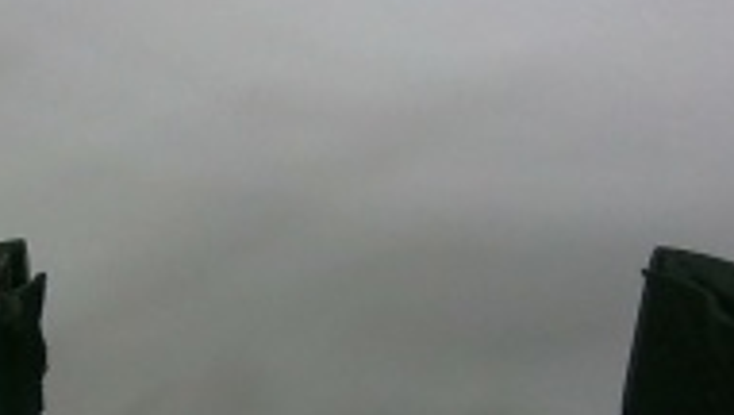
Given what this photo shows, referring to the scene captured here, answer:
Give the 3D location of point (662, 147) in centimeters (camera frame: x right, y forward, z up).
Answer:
(8.9, 27.1, 1.8)

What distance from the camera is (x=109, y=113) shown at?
263mm

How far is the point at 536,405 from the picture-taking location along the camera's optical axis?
0.641 feet

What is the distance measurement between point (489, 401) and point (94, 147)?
0.458 feet

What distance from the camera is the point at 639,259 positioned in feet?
0.768

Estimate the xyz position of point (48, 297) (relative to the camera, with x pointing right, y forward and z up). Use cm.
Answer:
(-8.2, 20.5, -2.3)

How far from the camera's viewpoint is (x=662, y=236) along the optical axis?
242 millimetres

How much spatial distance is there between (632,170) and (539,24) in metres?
0.084

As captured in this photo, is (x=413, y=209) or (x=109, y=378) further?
(x=413, y=209)

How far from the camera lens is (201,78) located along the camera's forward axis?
0.922ft

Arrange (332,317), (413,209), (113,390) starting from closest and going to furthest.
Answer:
1. (113,390)
2. (332,317)
3. (413,209)

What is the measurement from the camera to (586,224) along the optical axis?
243 millimetres

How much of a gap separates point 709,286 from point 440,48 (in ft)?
0.727

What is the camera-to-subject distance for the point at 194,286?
0.212m

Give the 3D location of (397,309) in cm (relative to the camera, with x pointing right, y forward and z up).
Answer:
(0.7, 21.3, -2.6)

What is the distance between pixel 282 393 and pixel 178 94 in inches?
4.87

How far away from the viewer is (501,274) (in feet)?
0.740

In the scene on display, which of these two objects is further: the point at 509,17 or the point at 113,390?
the point at 509,17

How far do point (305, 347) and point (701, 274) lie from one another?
0.121 m

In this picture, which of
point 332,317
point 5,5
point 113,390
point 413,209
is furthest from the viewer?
point 5,5

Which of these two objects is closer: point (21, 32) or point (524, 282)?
point (524, 282)

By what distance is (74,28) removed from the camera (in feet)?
0.978
